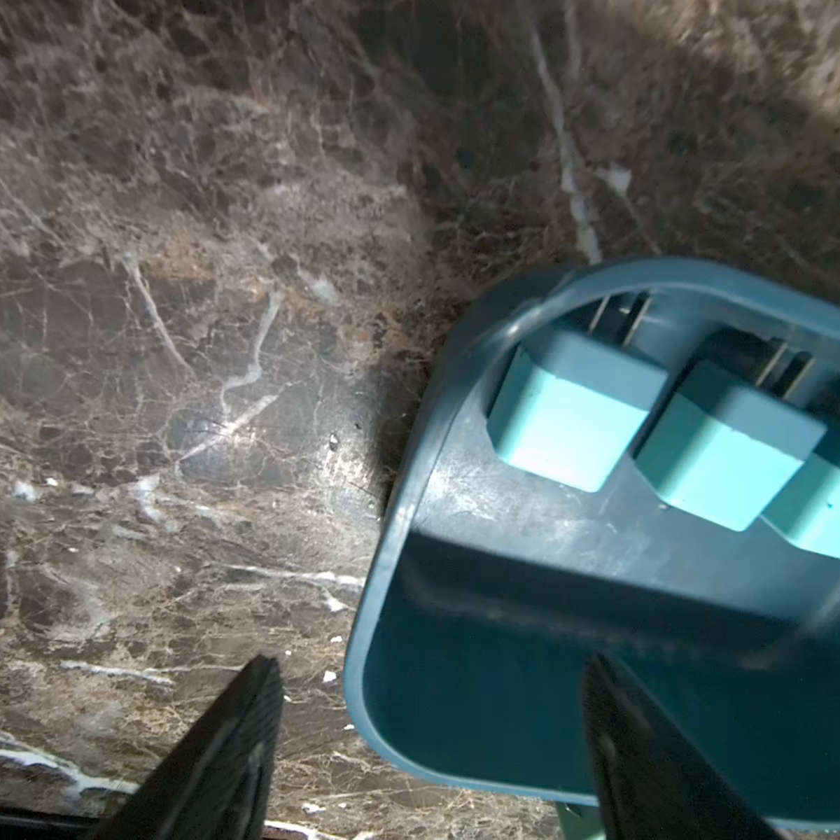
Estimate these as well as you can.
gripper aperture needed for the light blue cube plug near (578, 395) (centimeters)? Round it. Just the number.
4

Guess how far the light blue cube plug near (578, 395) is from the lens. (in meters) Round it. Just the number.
0.14

